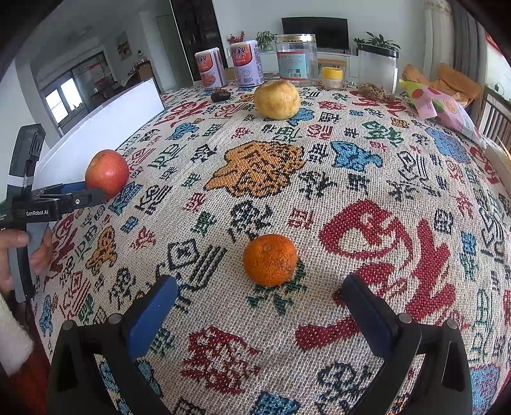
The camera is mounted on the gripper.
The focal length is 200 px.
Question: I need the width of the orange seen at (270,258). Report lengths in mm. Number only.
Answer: 31

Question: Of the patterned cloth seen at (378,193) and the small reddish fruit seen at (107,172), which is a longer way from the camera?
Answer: small reddish fruit

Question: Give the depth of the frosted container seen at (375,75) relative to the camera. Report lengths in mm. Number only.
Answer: 250

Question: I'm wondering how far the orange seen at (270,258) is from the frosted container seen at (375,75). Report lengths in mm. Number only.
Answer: 396

